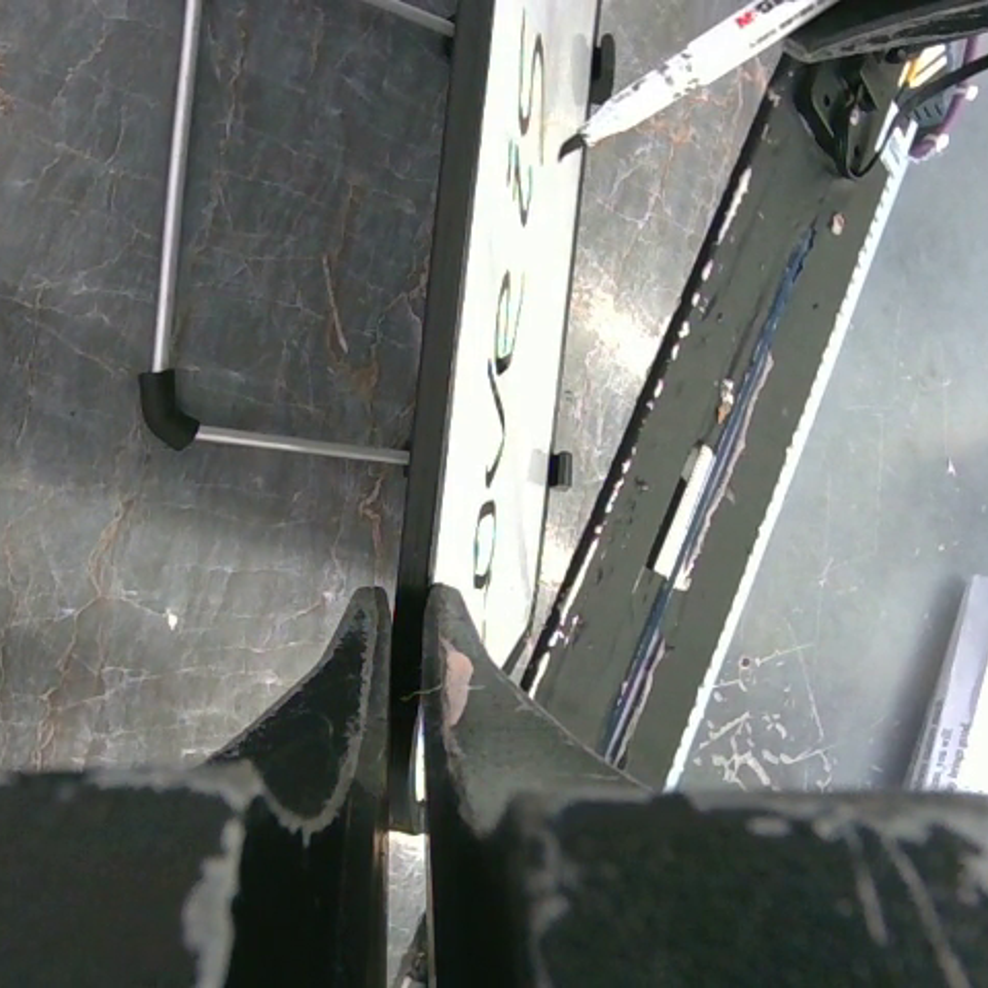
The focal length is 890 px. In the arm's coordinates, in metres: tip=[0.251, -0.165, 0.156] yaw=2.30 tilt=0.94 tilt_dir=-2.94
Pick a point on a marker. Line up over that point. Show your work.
Marker: pixel (698, 71)
Spot straight below the gripper: (128, 515)
Gap right in the picture ~ 0.088 m
Gap up in the picture ~ 0.108 m
Picture right, in the arm's axes = (cos(yaw), sin(yaw)) = (cos(2.30), sin(2.30)) = (-0.666, 0.746)
Picture up, in the arm's axes = (-sin(yaw), cos(yaw)) = (-0.746, -0.666)
Move = gap right * picture right + gap up * picture up = 0.088 * (-0.666, 0.746) + 0.108 * (-0.746, -0.666) = (-0.139, -0.006) m
Goal = tip + move = (0.251, -0.165) + (-0.139, -0.006) = (0.112, -0.171) m
Distance to move = sqrt((-0.139)**2 + (-0.006)**2) = 0.139 m
Already lined up (within 0.02 m)? 0.139 >= 0.02, so no
